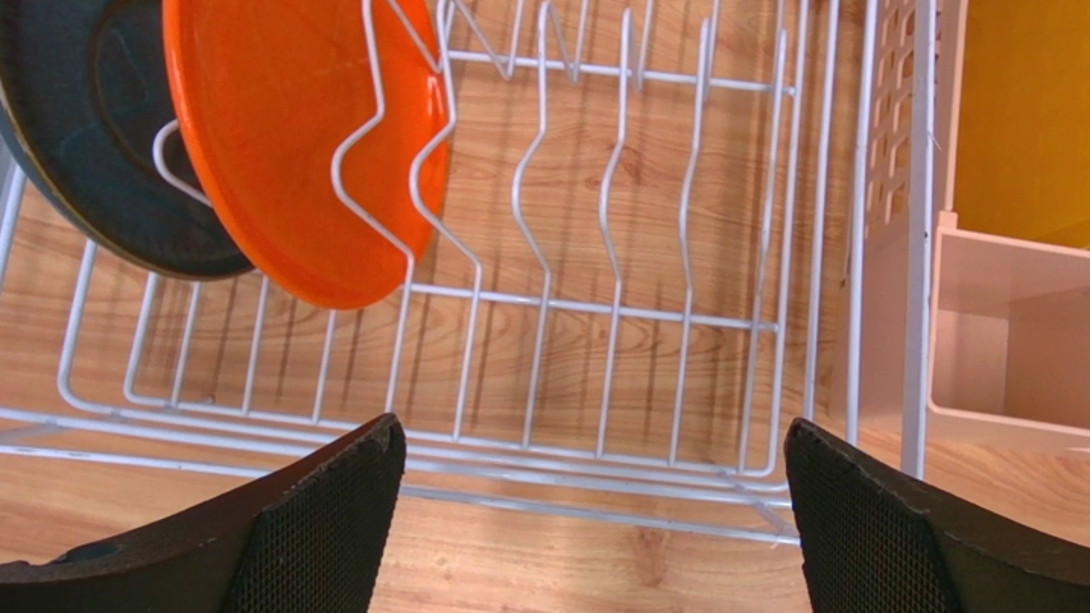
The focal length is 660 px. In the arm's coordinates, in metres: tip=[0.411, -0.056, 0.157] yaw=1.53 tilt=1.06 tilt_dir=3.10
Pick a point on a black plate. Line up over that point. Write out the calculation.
Black plate: pixel (67, 47)
Where the gripper would land: (588, 453)
Offset right in the image ≈ -0.169 m
Offset up in the image ≈ 0.121 m
Image right, in the arm's axes = (cos(yaw), sin(yaw)) = (cos(1.53), sin(1.53)) = (0.041, 0.999)
Image up, in the arm's axes = (-sin(yaw), cos(yaw)) = (-0.999, 0.041)
Move = offset right * image right + offset up * image up = -0.169 * (0.041, 0.999) + 0.121 * (-0.999, 0.041) = (-0.128, -0.164) m
Target = tip + move = (0.411, -0.056) + (-0.128, -0.164) = (0.283, -0.220) m
Length of the move = sqrt((-0.128)^2 + (-0.164)^2) = 0.208 m
Lined up before moving (within 0.02 m)? 0.208 >= 0.02, so no
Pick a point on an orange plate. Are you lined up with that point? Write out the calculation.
Orange plate: pixel (265, 40)
Where the gripper would land: (588, 453)
Offset right in the image ≈ -0.107 m
Offset up in the image ≈ 0.126 m
Image right, in the arm's axes = (cos(yaw), sin(yaw)) = (cos(1.53), sin(1.53)) = (0.041, 0.999)
Image up, in the arm's axes = (-sin(yaw), cos(yaw)) = (-0.999, 0.041)
Move = offset right * image right + offset up * image up = -0.107 * (0.041, 0.999) + 0.126 * (-0.999, 0.041) = (-0.130, -0.102) m
Target = tip + move = (0.411, -0.056) + (-0.130, -0.102) = (0.281, -0.158) m
Length of the move = sqrt((-0.130)^2 + (-0.102)^2) = 0.165 m
Lined up (within 0.02 m)? 0.165 >= 0.02, so no
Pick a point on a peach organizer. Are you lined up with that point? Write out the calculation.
Peach organizer: pixel (1078, 361)
Where the gripper would land: (588, 453)
Offset right in the image ≈ 0.195 m
Offset up in the image ≈ 0.038 m
Image right, in the arm's axes = (cos(yaw), sin(yaw)) = (cos(1.53), sin(1.53)) = (0.041, 0.999)
Image up, in the arm's axes = (-sin(yaw), cos(yaw)) = (-0.999, 0.041)
Move = offset right * image right + offset up * image up = 0.195 * (0.041, 0.999) + 0.038 * (-0.999, 0.041) = (-0.030, 0.196) m
Target = tip + move = (0.411, -0.056) + (-0.030, 0.196) = (0.381, 0.140) m
Length of the move = sqrt((-0.030)^2 + 0.196^2) = 0.198 m
Lined up (within 0.02 m)? 0.198 >= 0.02, so no
